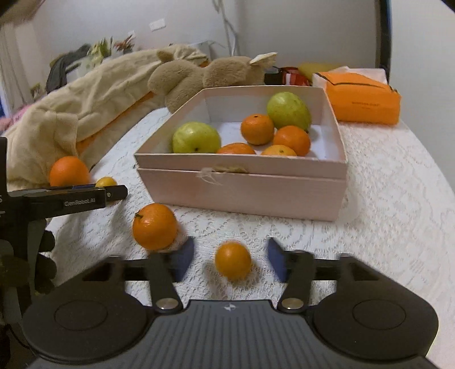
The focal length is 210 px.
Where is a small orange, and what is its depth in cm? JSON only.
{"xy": [233, 260], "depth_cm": 13.3}
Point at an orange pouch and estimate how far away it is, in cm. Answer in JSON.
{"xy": [361, 98], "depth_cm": 27.4}
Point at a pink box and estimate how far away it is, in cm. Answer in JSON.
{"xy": [242, 196], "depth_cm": 19.3}
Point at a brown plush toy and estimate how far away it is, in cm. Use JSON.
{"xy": [199, 74], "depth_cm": 35.6}
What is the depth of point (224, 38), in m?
1.462
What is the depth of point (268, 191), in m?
0.180
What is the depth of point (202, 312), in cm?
5.2
